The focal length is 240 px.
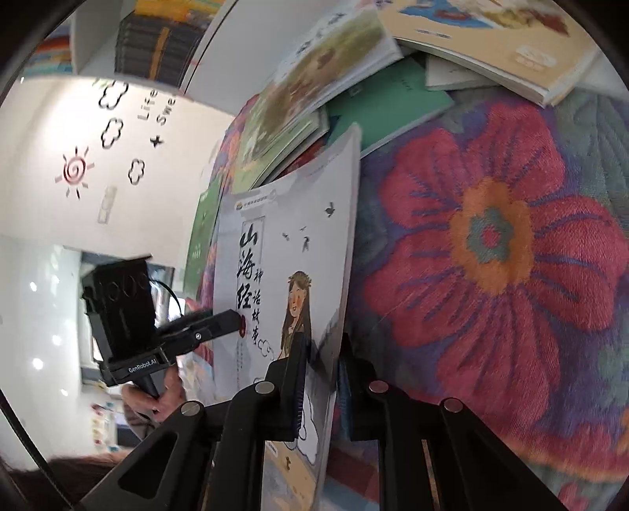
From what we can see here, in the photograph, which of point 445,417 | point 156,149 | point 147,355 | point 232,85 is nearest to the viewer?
point 445,417

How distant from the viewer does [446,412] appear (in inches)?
2.40

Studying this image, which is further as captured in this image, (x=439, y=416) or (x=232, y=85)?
(x=232, y=85)

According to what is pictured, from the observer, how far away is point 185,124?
132.4cm

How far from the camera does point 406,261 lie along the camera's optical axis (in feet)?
0.371

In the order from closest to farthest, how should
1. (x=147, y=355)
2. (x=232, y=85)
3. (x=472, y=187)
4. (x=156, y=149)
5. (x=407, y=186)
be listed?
(x=472, y=187) → (x=407, y=186) → (x=147, y=355) → (x=232, y=85) → (x=156, y=149)

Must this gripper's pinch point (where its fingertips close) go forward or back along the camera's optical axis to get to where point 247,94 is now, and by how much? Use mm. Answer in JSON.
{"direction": "forward", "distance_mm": 328}

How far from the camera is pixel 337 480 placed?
0.116 m

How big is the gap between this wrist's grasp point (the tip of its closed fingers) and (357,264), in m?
0.050

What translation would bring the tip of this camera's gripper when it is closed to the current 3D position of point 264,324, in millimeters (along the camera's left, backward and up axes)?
(39, -43, 3)

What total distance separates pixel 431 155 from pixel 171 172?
5.781 feet

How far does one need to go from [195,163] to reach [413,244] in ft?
5.921

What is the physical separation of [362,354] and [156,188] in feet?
5.687

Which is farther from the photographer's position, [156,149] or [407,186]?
[156,149]

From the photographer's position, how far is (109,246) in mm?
1127

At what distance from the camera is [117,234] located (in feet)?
3.793

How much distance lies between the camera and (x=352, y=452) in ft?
0.372

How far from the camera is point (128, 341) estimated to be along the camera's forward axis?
0.493ft

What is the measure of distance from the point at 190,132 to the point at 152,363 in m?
1.837

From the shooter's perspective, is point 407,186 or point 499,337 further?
point 407,186

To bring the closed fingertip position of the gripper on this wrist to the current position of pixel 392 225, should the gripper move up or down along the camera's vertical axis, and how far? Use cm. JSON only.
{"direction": "up", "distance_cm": 6.4}

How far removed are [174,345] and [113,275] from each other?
0.083m

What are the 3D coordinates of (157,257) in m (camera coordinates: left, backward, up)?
(1.067, -1.363, 0.140)

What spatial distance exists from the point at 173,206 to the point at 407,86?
5.531 ft

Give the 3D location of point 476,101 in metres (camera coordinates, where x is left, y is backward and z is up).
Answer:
(-0.087, -0.083, 0.096)

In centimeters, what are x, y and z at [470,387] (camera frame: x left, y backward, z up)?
(-6.4, -7.9, -4.6)

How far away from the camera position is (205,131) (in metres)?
1.432
